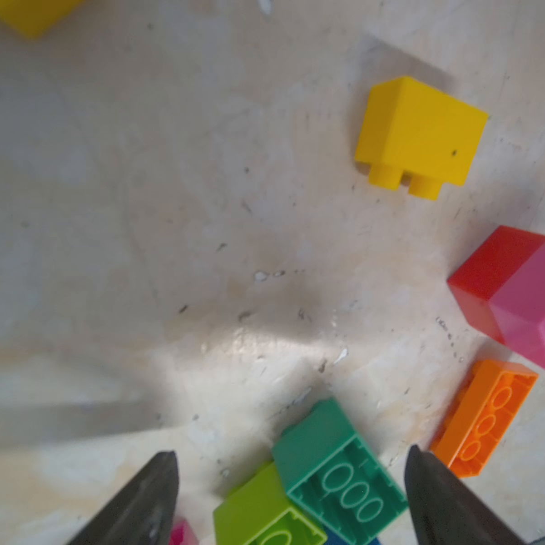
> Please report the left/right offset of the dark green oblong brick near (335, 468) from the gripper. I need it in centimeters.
right: 1.8 cm
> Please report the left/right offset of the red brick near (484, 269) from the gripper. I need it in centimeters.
right: 7.6 cm
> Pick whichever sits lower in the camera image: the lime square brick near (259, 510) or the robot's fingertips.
the lime square brick near (259, 510)
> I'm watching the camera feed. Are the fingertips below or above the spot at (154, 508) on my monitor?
above
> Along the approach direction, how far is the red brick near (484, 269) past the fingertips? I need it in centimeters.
approx. 4.6 cm
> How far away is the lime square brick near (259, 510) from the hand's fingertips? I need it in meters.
approx. 0.034 m
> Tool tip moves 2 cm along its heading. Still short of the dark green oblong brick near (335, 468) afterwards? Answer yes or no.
no
